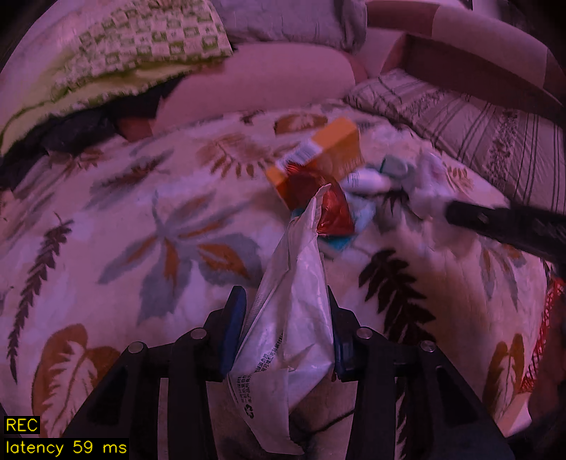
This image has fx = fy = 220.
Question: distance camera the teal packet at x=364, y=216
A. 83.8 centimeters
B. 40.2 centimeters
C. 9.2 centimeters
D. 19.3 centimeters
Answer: D

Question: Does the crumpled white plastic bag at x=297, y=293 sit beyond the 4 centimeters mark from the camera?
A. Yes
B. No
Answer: A

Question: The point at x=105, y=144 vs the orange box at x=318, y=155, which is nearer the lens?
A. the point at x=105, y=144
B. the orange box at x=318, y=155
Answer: B

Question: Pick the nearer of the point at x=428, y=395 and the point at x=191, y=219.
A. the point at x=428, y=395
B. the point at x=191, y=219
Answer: A

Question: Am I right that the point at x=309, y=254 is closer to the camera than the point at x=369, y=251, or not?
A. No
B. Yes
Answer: B

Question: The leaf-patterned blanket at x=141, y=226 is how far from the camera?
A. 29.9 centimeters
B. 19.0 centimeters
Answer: B

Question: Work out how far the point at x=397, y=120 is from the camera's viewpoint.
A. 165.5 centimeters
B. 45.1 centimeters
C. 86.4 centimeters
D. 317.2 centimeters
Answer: B

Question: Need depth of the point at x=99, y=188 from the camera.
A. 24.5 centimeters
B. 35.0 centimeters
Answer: A

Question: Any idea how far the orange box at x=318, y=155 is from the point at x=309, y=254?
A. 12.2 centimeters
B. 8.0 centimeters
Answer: A

